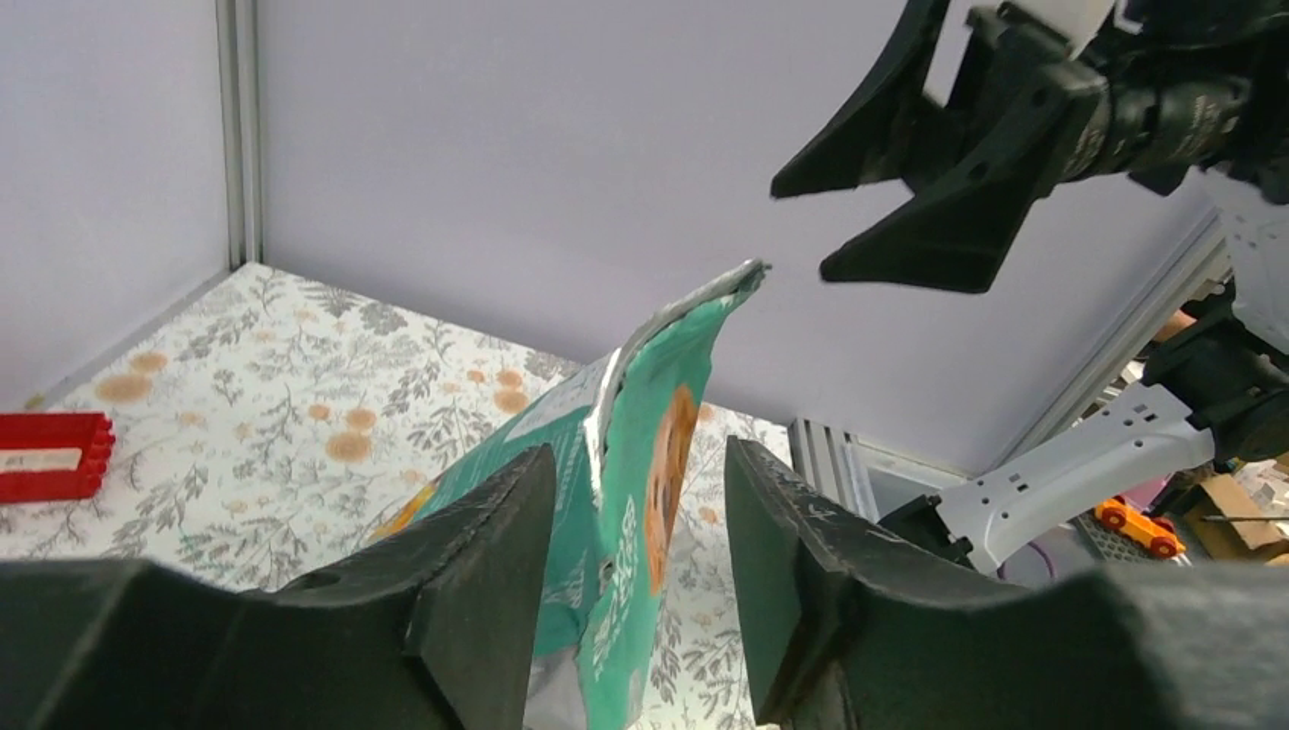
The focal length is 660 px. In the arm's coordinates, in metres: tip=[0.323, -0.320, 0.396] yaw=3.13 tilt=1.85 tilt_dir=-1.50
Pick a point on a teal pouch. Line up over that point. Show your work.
Teal pouch: at (614, 418)
Spot straight below the gripper: below the image
Gap right in the image ≈ 0.001 m
Gap up in the image ≈ 0.056 m
Image right, in the arm's axes = (cos(yaw), sin(yaw)) = (cos(3.13), sin(3.13)) = (-1.000, 0.012)
Image up, in the arm's axes = (-sin(yaw), cos(yaw)) = (-0.012, -1.000)
Move = gap right · image right + gap up · image up = 0.001 · (-1.000, 0.012) + 0.056 · (-0.012, -1.000) = (-0.002, -0.056) m
New position = tip + move = (0.323, -0.320) + (-0.002, -0.056) = (0.321, -0.376) m
Length of the move = √((-0.002)² + (-0.056)²) = 0.056 m
Lined up to begin with (within 0.02 m)? 0.056 ≥ 0.02, so no
